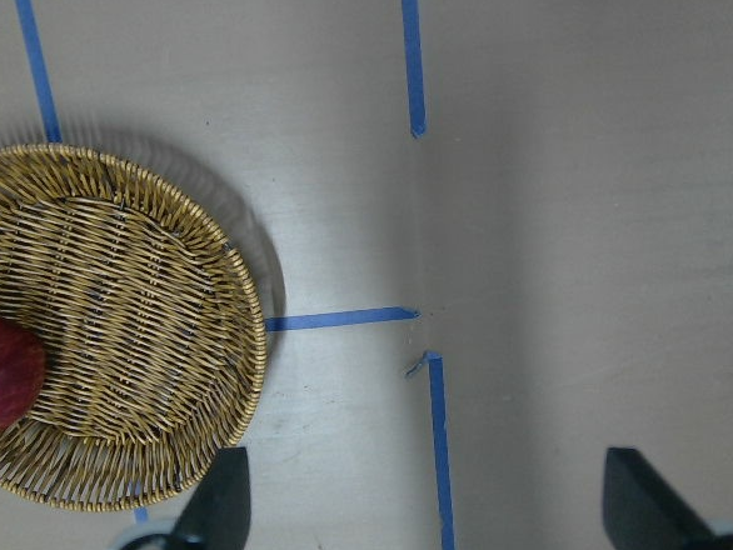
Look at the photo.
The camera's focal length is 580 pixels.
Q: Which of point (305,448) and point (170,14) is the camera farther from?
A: point (305,448)
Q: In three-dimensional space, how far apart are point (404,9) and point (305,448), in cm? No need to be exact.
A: 31 cm
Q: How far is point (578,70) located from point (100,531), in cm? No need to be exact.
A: 48 cm
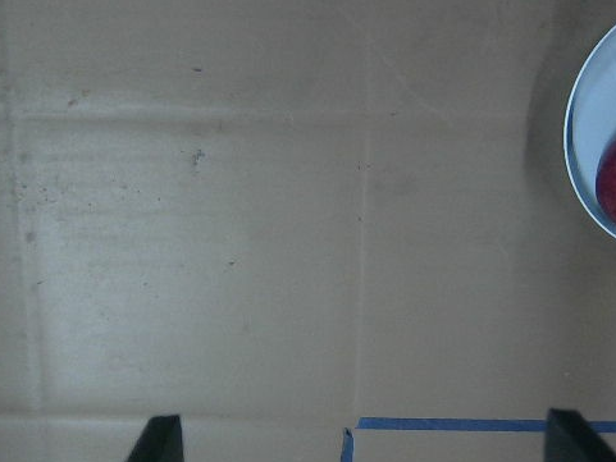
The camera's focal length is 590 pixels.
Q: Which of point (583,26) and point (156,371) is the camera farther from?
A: point (156,371)
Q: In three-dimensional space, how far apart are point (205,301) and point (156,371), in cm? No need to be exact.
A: 7 cm
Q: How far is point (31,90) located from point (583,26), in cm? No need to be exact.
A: 39 cm
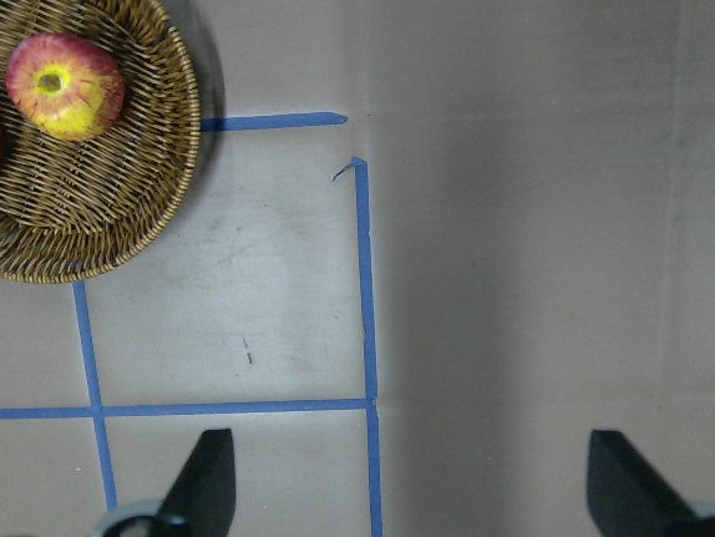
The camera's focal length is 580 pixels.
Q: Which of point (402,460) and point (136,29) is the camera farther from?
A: point (402,460)
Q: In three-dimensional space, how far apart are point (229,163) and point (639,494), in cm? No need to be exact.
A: 38 cm
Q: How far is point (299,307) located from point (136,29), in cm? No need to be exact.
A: 24 cm
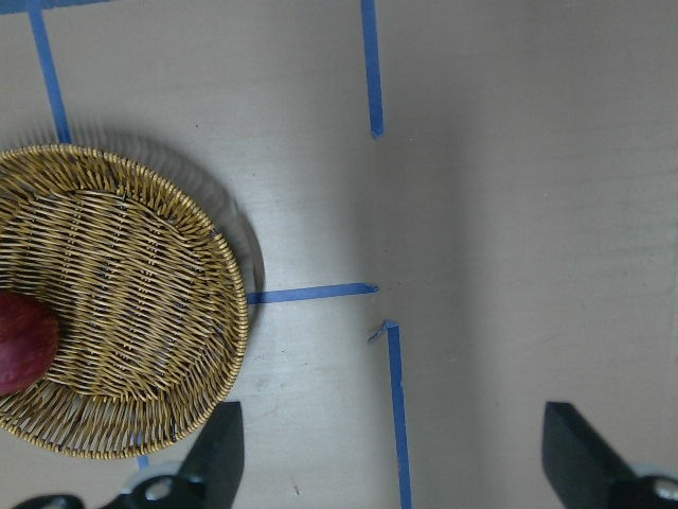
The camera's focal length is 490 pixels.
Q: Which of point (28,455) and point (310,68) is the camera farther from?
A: point (28,455)
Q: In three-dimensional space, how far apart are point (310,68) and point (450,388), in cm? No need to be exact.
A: 29 cm
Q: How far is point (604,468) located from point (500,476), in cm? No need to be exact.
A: 38 cm
